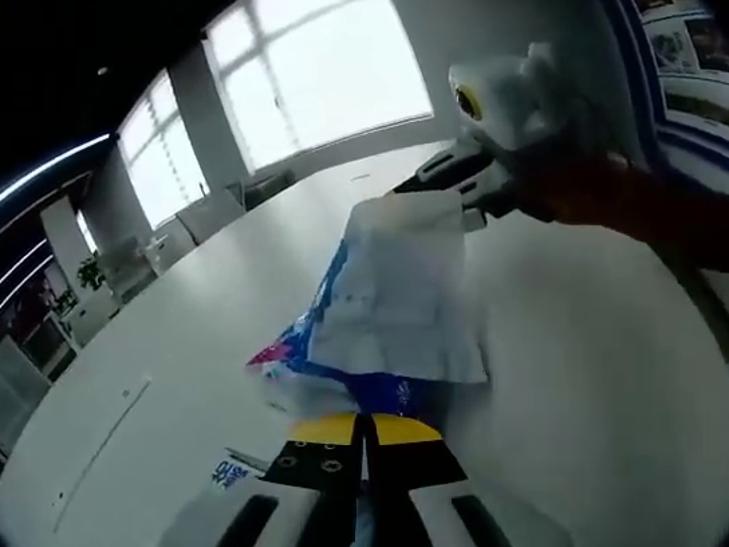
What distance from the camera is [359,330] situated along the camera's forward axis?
138mm

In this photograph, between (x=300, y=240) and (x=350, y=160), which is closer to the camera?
(x=300, y=240)

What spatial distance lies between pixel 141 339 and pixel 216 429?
1.206ft

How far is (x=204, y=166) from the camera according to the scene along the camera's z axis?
2728 mm

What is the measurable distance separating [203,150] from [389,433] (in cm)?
343.0

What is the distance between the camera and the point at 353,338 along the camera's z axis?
5.30 inches

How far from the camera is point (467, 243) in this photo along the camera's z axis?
0.32 metres

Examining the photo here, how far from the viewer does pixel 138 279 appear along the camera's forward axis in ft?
6.15

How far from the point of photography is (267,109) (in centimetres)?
217.7

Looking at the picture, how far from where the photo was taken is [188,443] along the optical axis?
0.574 ft

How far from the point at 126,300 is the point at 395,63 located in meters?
2.82

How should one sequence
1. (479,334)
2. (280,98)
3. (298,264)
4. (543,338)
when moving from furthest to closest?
(280,98) → (298,264) → (479,334) → (543,338)

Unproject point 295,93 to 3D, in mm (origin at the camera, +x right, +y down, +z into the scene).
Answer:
(-593, -1535, 2018)

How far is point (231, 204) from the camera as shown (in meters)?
1.70

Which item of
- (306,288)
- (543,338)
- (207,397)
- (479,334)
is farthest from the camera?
(306,288)

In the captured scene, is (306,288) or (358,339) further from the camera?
(306,288)

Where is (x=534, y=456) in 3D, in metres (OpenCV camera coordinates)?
(0.087, 0.093, 0.104)

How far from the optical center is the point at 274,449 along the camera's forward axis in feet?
0.52

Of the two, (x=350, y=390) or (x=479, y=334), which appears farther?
(x=479, y=334)

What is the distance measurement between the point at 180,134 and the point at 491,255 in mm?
3756

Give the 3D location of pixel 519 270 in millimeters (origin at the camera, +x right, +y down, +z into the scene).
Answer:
(147, -4, 242)

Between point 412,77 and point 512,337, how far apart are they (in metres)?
2.09

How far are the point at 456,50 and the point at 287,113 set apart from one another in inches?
58.61
